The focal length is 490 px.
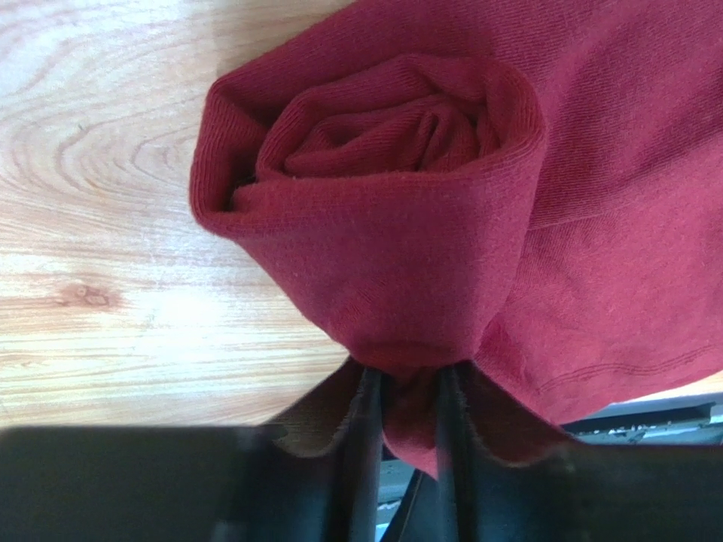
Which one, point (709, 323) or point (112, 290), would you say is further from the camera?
point (709, 323)

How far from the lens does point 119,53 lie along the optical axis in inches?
4.09

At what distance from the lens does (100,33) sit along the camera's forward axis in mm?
101

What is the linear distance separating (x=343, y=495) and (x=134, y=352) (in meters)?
0.15

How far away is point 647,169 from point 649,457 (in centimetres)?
12.9

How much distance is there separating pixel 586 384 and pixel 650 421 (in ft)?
0.44

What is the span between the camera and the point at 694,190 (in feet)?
0.47

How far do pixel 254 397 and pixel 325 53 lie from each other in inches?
6.03

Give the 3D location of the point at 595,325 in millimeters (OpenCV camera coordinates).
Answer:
(96, 22, 190)

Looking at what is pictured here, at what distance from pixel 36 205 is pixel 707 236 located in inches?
8.15

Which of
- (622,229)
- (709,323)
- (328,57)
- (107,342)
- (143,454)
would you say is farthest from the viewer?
(709,323)

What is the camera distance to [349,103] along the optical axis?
11.2 cm

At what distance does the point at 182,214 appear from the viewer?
0.14 m

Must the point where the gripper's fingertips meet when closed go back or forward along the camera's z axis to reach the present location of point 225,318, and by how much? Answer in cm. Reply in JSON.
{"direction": "forward", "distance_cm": 2.4}

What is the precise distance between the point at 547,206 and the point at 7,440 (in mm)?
133

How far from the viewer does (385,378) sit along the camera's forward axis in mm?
110

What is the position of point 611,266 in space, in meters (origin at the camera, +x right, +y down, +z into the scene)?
(0.088, -0.002, 0.164)

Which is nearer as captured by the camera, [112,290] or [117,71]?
[117,71]

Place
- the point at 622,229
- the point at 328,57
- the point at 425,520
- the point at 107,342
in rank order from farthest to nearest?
the point at 425,520, the point at 107,342, the point at 622,229, the point at 328,57

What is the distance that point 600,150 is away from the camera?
127mm

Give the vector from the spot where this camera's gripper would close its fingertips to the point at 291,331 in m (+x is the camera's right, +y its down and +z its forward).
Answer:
(-0.041, 0.002, 0.034)

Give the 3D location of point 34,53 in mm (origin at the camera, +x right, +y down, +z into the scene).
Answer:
(-63, -43, 102)

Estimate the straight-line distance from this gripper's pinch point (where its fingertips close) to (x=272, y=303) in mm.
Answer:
51

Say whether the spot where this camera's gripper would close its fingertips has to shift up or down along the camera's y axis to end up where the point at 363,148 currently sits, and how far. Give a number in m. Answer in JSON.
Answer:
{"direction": "up", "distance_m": 0.048}

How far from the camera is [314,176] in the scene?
0.11 metres

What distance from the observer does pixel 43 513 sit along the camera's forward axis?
1.26 inches

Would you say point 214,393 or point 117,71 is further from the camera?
point 214,393
